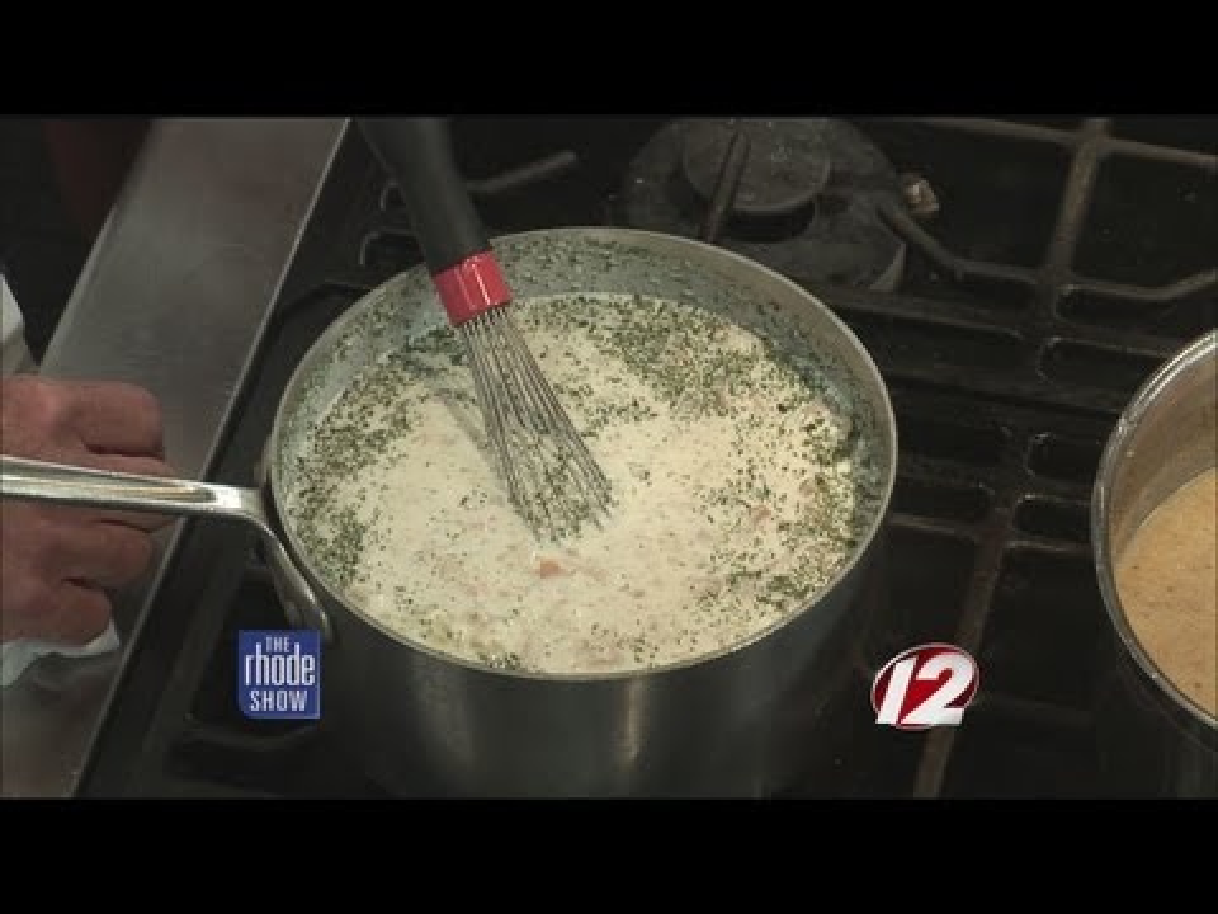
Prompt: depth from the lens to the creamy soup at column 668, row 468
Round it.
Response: The depth is 128 cm.

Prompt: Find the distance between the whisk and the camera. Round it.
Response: That's 123 cm.

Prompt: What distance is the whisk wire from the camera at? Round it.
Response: It's 127 cm away.

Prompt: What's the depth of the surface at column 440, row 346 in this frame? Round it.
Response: 134 cm.

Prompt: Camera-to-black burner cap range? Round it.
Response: About 141 cm.

